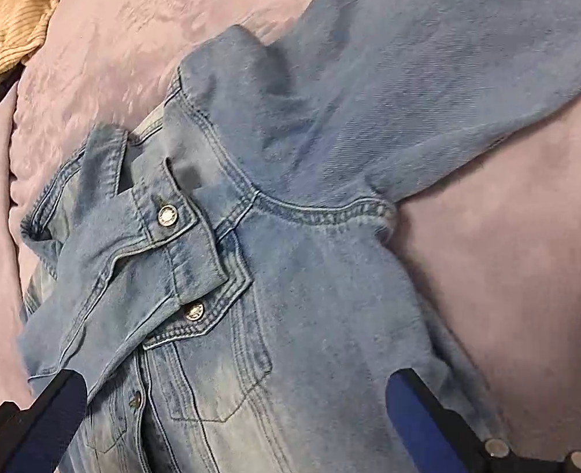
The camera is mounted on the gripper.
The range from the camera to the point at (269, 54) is 22.4 centimetres.
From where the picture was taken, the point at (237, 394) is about 21.3 centimetres away.
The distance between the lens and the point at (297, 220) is 20.5 centimetres.
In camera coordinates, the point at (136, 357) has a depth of 27.2 centimetres.
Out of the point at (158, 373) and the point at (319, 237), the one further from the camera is the point at (158, 373).
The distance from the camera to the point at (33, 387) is 36.3 centimetres.
